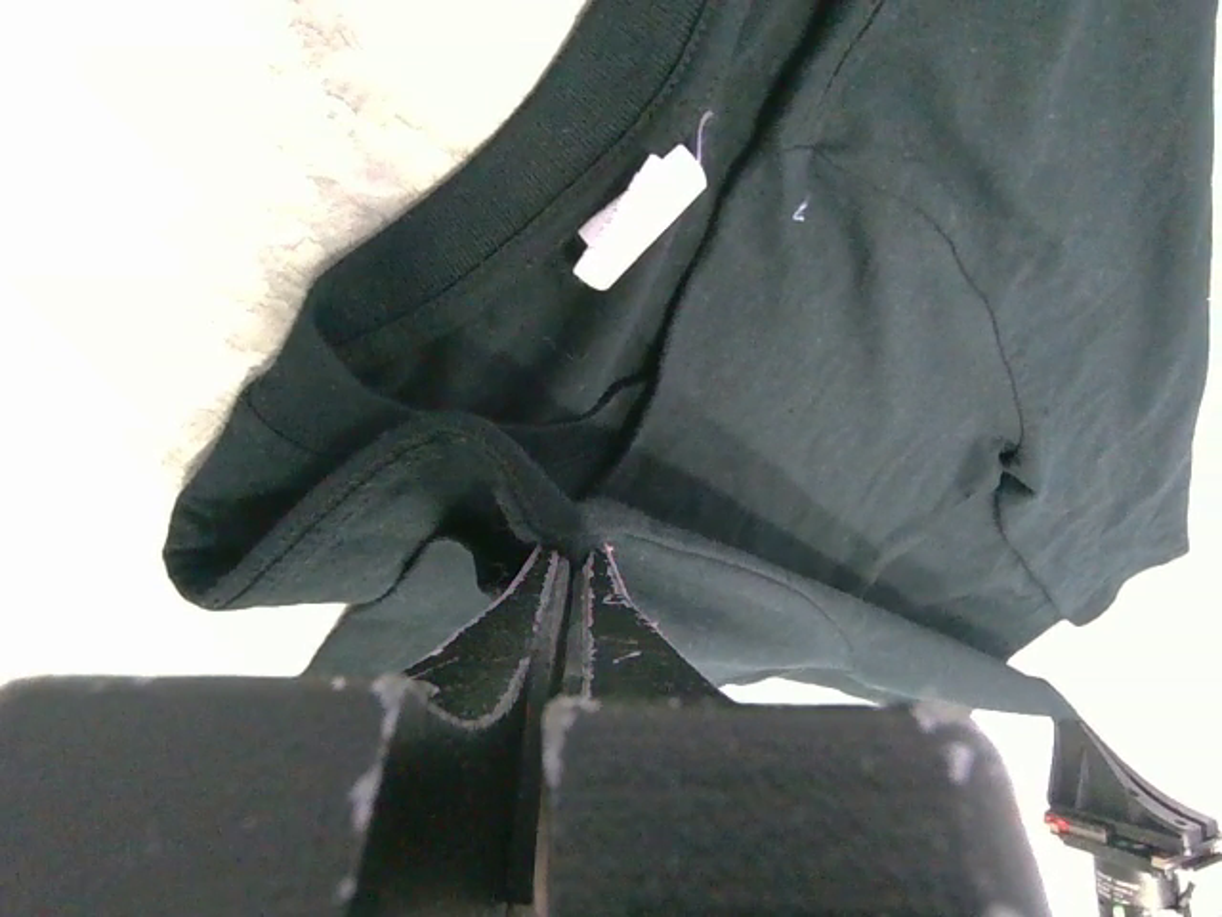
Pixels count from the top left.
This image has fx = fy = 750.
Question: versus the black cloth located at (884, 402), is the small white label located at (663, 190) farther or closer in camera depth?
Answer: Closer

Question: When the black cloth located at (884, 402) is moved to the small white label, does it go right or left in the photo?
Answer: Left

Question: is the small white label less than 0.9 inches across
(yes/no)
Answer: Yes

